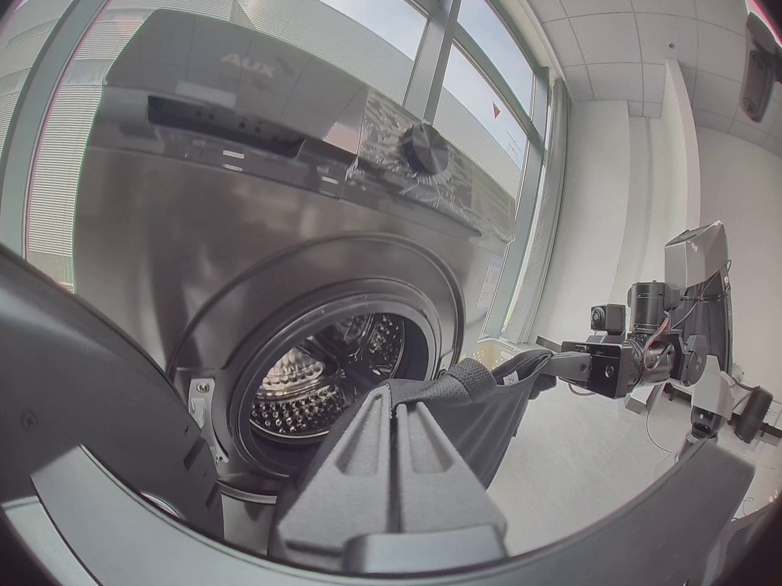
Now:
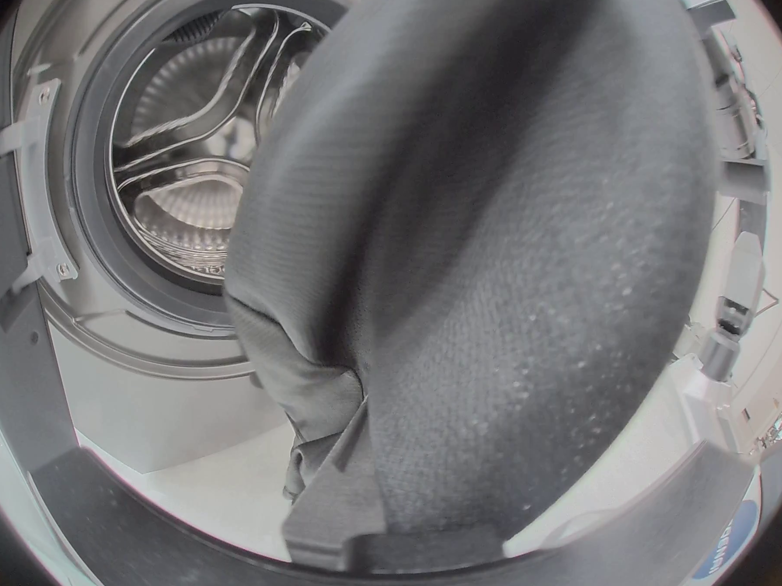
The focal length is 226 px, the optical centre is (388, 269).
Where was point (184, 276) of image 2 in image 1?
[277, 439]
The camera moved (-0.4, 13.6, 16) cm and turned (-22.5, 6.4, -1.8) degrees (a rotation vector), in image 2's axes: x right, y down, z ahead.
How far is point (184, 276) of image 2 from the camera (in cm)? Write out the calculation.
In image 1: (277, 439)
Lens distortion: too large to triangulate
Depth ≈ 19.0 cm
